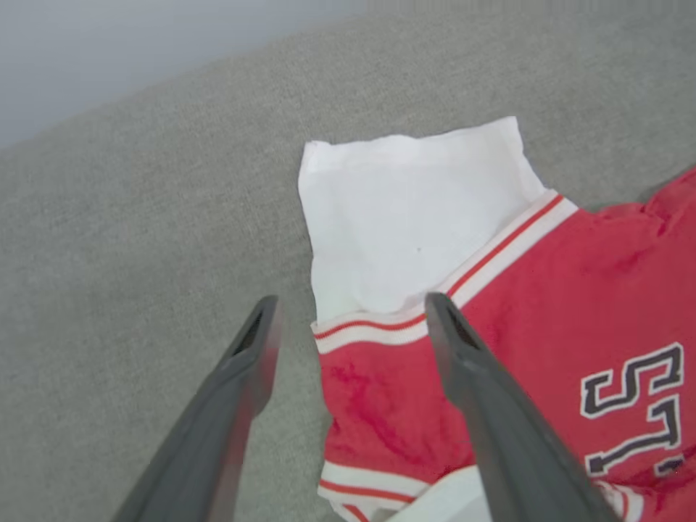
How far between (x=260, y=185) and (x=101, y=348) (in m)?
0.141

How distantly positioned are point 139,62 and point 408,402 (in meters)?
0.403

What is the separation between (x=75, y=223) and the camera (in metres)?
0.244

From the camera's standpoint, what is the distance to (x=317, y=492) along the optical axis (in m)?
0.198

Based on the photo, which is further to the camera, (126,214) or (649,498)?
(126,214)

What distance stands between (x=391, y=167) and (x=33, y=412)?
0.272 metres

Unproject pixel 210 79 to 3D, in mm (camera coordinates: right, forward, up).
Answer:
(-103, 264, 136)

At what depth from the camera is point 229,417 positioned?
7.3cm

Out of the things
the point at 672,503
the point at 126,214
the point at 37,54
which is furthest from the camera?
the point at 37,54

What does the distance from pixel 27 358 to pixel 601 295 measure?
35.8 centimetres

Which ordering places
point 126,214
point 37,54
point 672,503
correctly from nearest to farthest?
point 672,503 < point 126,214 < point 37,54

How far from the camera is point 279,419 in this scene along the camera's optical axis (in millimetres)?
206

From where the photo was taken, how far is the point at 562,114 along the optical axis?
0.789 ft

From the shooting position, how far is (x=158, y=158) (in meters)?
0.251

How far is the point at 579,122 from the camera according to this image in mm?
238

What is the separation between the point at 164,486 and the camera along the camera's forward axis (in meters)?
0.060

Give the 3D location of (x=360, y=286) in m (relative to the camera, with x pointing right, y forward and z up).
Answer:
(0.008, 0.215, -0.015)

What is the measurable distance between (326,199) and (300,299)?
0.217ft

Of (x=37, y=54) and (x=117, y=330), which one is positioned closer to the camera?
(x=117, y=330)

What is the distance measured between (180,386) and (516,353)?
19.7cm

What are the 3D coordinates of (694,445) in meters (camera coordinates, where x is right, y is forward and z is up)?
(0.200, 0.195, -0.107)

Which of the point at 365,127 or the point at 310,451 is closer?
the point at 310,451

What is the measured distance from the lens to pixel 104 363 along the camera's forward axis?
0.221 meters
